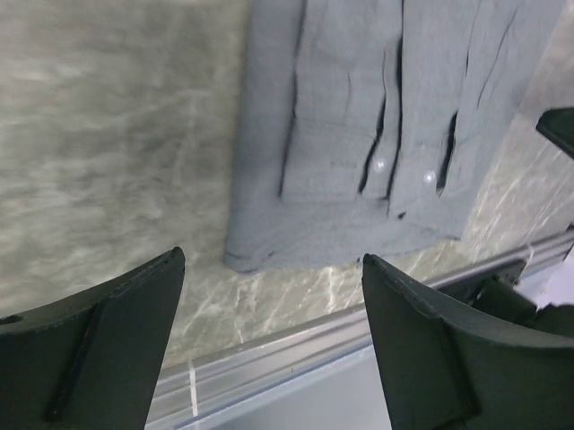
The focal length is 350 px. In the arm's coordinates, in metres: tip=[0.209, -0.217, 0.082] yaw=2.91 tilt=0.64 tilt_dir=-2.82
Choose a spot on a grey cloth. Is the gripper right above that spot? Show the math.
Grey cloth: pixel (371, 98)
Where the gripper would land: (207, 188)
Offset right in the image ≈ 0.108 m
Offset up in the image ≈ 0.041 m
Image right, in the arm's axes = (cos(yaw), sin(yaw)) = (cos(2.91), sin(2.91)) = (-0.973, 0.230)
Image up, in the arm's axes = (-sin(yaw), cos(yaw)) = (-0.230, -0.973)
Move = offset right × image right + offset up × image up = 0.108 × (-0.973, 0.230) + 0.041 × (-0.230, -0.973) = (-0.115, -0.015) m
Target = tip + move = (0.209, -0.217) + (-0.115, -0.015) = (0.094, -0.232) m
Distance to move = √((-0.115)² + (-0.015)²) = 0.116 m
Lined up (within 0.02 m)? 0.116 ≥ 0.02, so no
